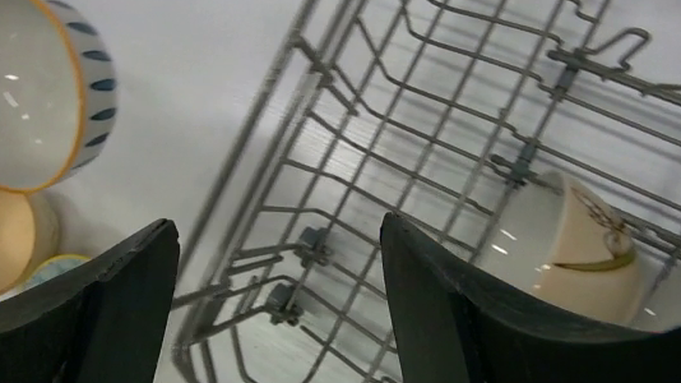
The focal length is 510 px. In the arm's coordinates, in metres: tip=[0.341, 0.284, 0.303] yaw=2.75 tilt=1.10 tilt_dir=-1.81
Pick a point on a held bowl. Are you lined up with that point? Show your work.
Held bowl: at (21, 93)
Spot straight below the gripper: (392, 250)
Error right in the image ≈ -0.200 m
Error up in the image ≈ 0.093 m
Image right, in the arm's axes = (cos(yaw), sin(yaw)) = (cos(2.75), sin(2.75)) = (-0.924, 0.382)
Image up, in the arm's axes = (-sin(yaw), cos(yaw)) = (-0.382, -0.924)
Move = error right × image right + error up × image up = -0.200 × (-0.924, 0.382) + 0.093 × (-0.382, -0.924) = (0.149, -0.162) m
Goal = tip + move = (0.341, 0.284) + (0.149, -0.162) = (0.490, 0.122) m
Distance to move = √(0.149² + (-0.162)²) = 0.220 m
Lined up (within 0.02 m)? 0.220 ≥ 0.02, so no
